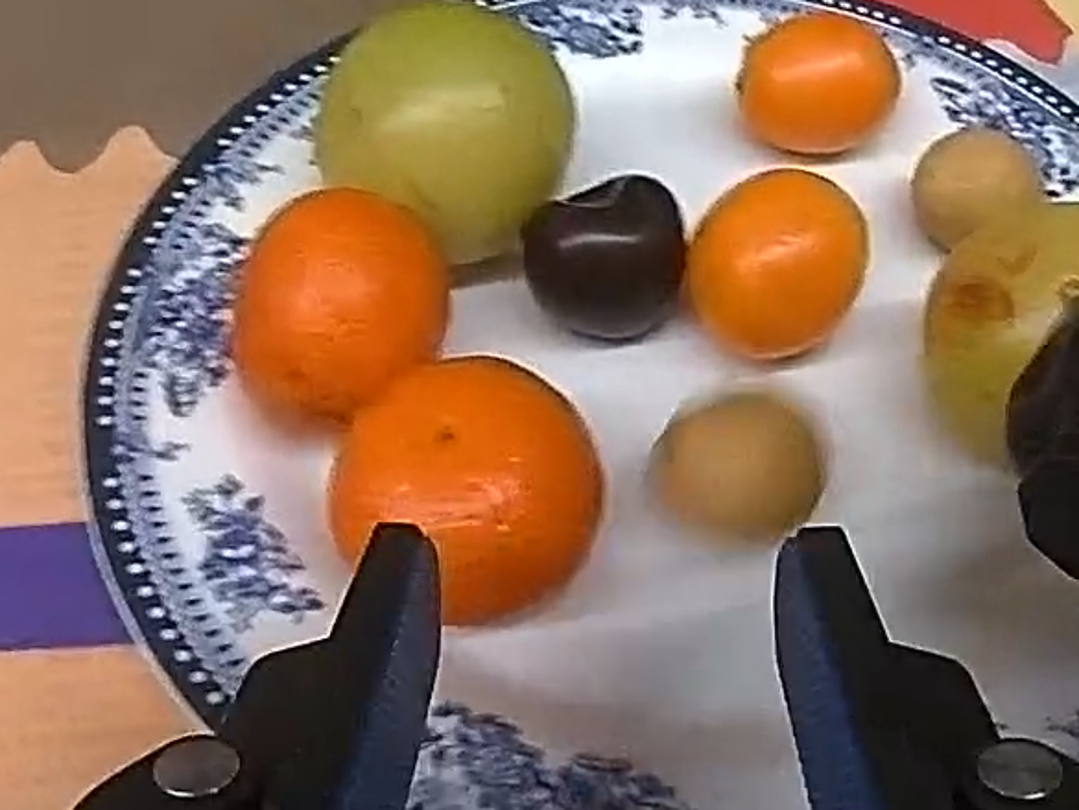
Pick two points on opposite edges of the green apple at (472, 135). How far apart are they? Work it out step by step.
True size ≈ 4.7 cm
Endpoints: (340, 53), (557, 189)
Size in the image = √((557 - 340)² + (189 - 53)²) = 256 px
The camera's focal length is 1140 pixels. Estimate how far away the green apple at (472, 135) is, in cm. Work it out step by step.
Distance from the camera = focal length · true size / size in the image = 1140 · 4.7 / 256 = 20.9 cm
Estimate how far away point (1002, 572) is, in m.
0.173
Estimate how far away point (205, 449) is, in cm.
18.0
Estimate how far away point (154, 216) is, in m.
0.212
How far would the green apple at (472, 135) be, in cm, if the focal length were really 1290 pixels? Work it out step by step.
Distance from the camera = focal length · true size / size in the image = 1290 · 4.7 / 256 = 23.7 cm
